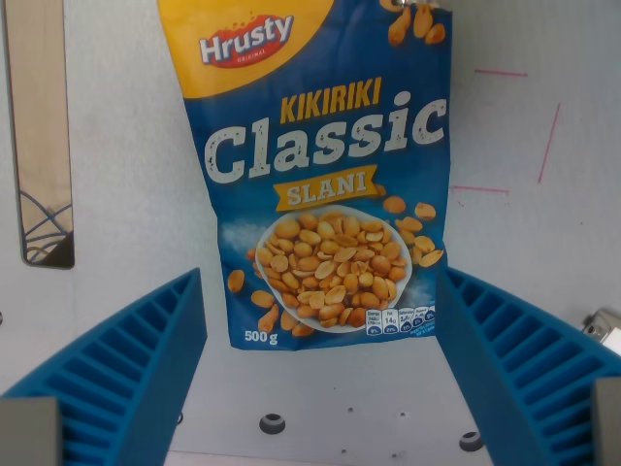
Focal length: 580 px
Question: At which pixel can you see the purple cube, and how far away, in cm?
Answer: No purple cube in view, so I can't say.

Question: Find a tall narrow wooden panel and give the pixel.
Answer: [42, 125]

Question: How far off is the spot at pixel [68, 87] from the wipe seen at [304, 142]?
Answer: The camera can't see the wipe from here.

Question: Say the depth of the spot at pixel [369, 118].
Answer: The spot at pixel [369, 118] sits about 29.2 cm away.

